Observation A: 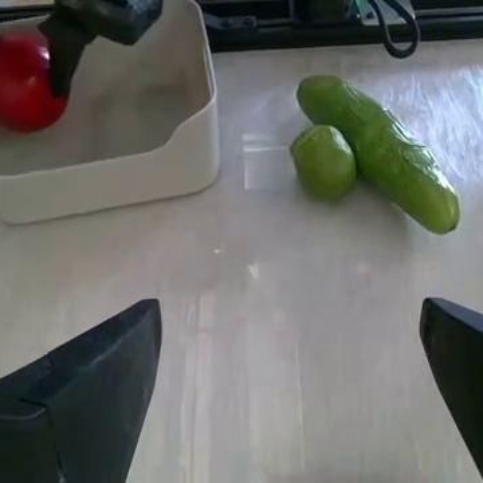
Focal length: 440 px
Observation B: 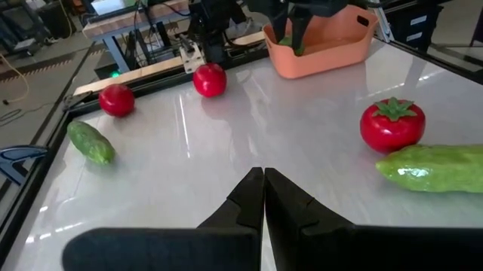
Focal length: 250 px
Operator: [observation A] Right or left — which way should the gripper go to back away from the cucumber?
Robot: left
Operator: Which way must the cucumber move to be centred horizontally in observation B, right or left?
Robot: right
